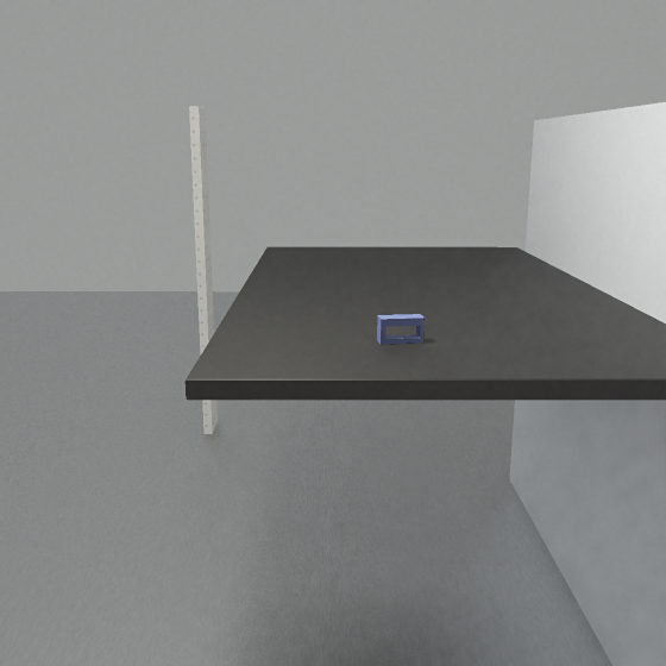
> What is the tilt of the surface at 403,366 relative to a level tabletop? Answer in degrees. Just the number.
0
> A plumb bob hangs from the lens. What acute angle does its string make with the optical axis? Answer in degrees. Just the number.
76
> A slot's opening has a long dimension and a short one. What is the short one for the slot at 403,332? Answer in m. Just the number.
0.02
